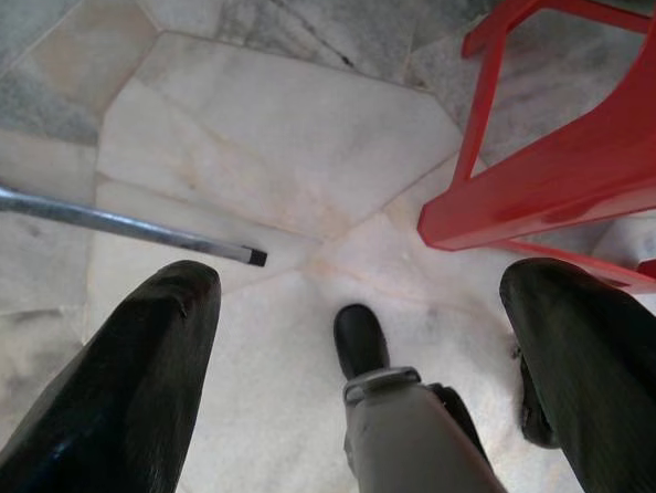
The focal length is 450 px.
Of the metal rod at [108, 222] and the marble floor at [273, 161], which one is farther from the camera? The marble floor
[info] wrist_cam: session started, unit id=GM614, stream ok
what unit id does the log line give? unit id GM614
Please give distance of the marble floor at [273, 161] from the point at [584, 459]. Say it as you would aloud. Sixty-one centimetres
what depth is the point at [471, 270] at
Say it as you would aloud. Sixty-five centimetres
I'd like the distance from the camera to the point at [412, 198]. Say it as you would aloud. Sixty-five centimetres
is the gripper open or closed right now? the gripper is open.
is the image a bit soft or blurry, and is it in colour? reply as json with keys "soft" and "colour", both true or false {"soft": true, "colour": true}
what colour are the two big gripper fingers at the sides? the gripper fingers are black.
